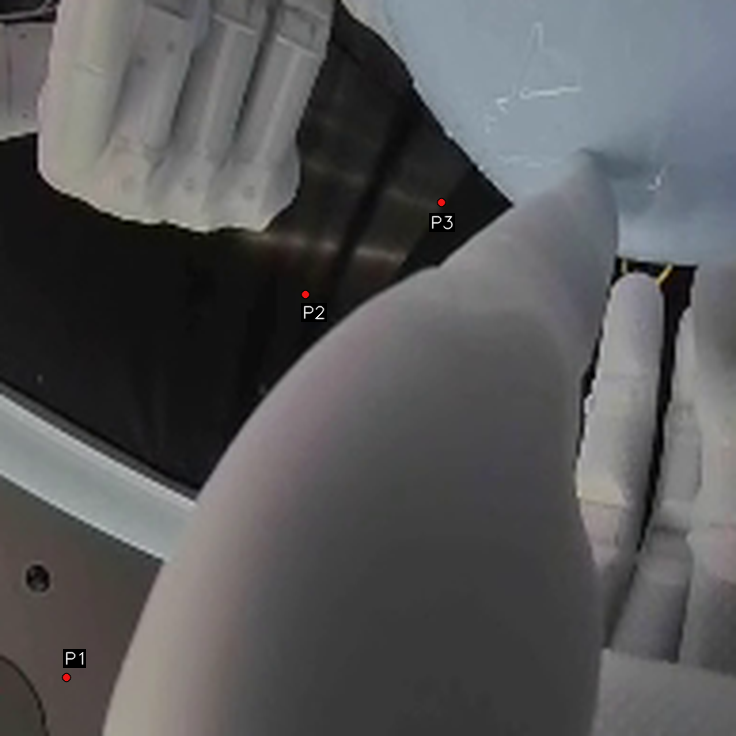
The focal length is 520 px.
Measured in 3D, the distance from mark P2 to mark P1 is ninety-five centimetres.
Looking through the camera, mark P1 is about one hundred seven centimetres away.
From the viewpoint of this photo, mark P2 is one hundred twenty-four centimetres away.
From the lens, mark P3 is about one hundred thirteen centimetres away.
